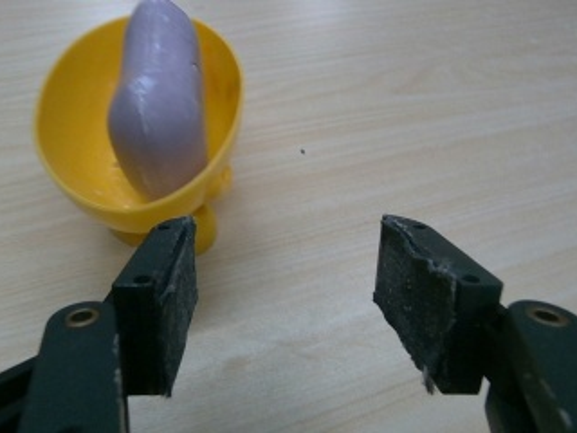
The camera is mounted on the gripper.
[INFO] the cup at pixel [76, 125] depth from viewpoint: 150 mm.
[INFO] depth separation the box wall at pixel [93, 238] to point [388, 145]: Not in frame.
